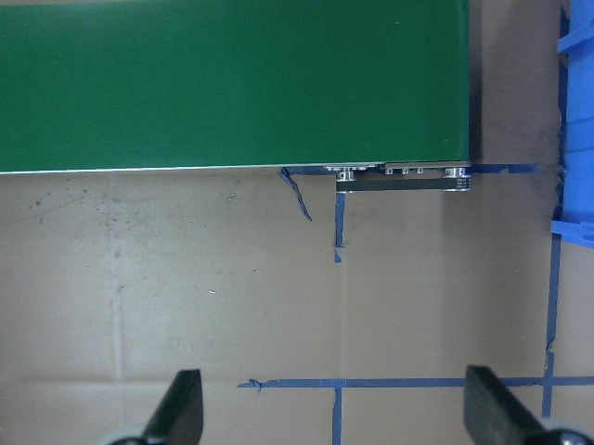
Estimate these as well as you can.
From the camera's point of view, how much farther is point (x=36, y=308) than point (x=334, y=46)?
Approx. 3.5 inches

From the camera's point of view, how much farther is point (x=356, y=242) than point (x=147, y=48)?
Approx. 3.2 inches

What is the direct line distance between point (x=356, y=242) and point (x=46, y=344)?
Approx. 14.3 inches

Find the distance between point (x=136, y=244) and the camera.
Approx. 18.6 inches

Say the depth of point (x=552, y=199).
Approx. 18.3 inches

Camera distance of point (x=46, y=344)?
Approx. 19.0 inches

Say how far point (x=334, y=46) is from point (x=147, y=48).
Approx. 6.7 inches

